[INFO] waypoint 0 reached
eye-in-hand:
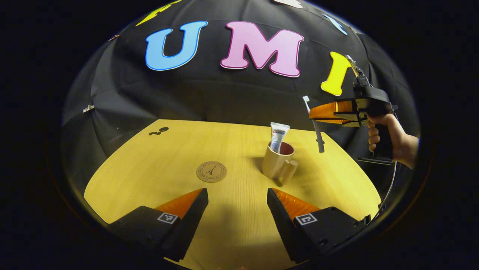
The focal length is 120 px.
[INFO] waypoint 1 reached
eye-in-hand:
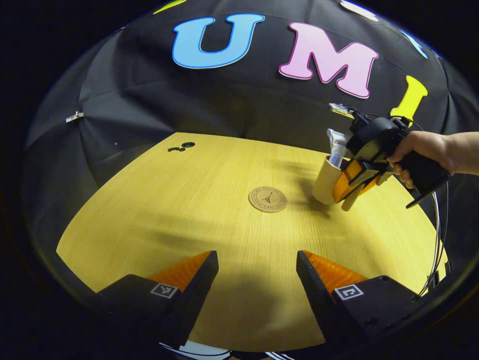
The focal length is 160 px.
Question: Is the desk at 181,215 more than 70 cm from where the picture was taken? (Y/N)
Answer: N

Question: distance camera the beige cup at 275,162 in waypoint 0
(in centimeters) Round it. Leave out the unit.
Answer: 30

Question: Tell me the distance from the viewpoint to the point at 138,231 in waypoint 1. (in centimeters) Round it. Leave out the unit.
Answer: 26

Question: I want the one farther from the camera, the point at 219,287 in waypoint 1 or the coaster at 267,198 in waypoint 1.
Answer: coaster at 267,198 in waypoint 1

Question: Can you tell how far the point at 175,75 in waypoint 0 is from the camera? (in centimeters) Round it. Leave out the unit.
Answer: 44

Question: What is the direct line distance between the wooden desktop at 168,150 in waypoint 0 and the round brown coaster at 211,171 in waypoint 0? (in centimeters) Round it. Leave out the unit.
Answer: 21

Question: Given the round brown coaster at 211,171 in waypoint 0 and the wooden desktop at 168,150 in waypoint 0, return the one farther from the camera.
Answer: wooden desktop

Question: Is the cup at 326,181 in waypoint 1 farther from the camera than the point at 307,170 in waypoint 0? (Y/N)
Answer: N

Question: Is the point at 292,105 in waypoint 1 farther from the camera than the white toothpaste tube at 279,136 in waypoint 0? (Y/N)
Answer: Y

